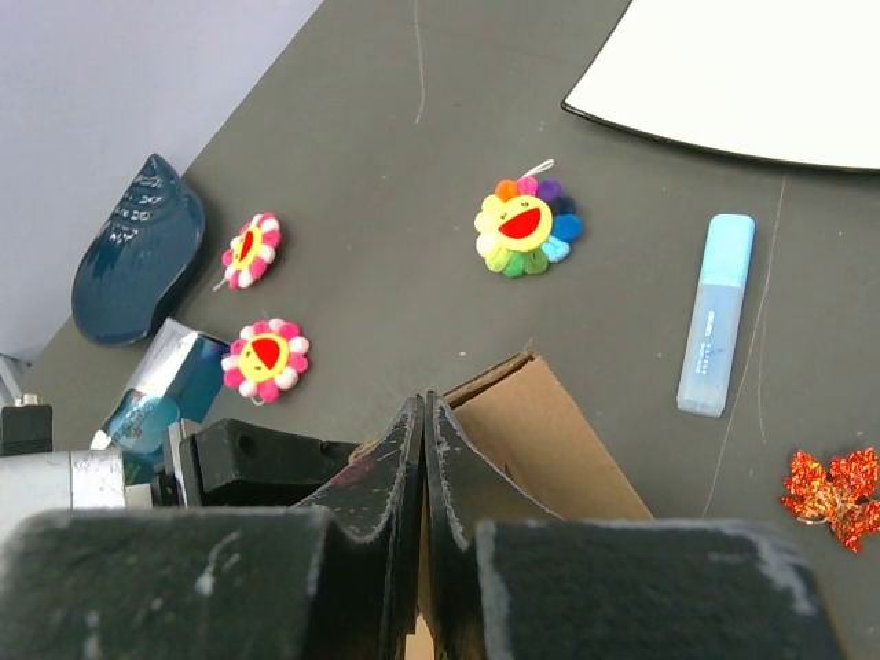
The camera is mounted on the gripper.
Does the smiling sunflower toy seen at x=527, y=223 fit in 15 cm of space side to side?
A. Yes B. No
A
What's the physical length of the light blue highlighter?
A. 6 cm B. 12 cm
B
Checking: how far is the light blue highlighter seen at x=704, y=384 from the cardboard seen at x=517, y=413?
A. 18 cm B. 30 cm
A
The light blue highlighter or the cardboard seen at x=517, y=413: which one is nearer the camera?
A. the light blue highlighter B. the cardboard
B
